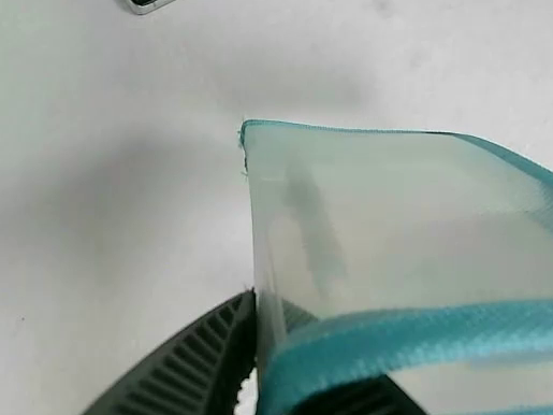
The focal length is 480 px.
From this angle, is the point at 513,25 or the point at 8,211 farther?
the point at 513,25

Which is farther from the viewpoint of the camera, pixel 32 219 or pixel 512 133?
pixel 512 133

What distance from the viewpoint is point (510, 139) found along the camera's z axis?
0.386 metres

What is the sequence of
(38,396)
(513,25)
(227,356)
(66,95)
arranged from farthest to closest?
(513,25) > (66,95) > (38,396) > (227,356)

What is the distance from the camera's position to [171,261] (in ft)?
1.085

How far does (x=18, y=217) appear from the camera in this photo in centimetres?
32.7

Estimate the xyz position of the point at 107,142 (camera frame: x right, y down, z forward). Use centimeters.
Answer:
(-12.0, -4.6, 34.8)

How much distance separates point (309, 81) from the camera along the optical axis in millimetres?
379

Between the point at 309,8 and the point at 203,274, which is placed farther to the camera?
the point at 309,8

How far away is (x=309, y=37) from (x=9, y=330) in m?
0.300

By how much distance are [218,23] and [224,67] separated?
0.128 feet

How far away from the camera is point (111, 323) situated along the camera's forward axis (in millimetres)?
316

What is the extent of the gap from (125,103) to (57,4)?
97 millimetres

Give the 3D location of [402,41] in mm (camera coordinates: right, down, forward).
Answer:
(104, -137, 398)

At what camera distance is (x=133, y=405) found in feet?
0.293

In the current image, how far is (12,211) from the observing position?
12.90 inches

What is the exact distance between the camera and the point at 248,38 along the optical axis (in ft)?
1.257

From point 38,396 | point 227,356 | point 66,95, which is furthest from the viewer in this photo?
point 66,95

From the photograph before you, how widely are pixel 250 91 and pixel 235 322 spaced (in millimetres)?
274

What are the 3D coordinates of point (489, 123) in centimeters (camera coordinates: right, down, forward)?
(17.1, -6.8, 38.7)

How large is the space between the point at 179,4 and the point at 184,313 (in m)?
0.238

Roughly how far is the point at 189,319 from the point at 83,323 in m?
0.067

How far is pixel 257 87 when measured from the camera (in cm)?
37.3
